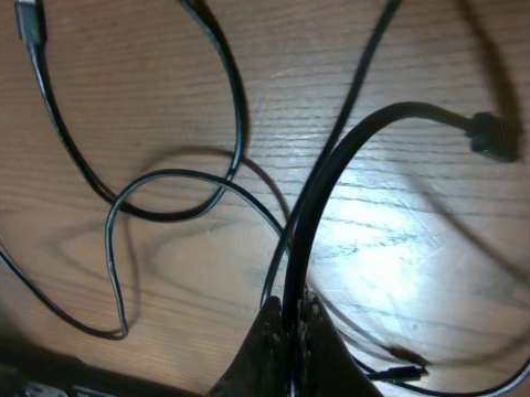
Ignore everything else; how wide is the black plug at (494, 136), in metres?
~0.022 metres

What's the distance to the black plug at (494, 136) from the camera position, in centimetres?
~15.8 centimetres

